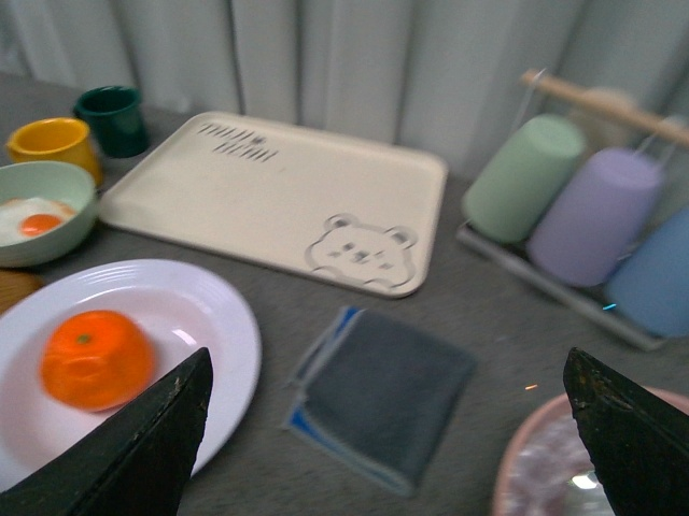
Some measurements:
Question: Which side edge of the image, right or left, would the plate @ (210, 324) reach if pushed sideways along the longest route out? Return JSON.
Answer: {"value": "right"}

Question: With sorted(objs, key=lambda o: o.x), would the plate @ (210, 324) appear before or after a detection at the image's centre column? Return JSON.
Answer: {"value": "before"}

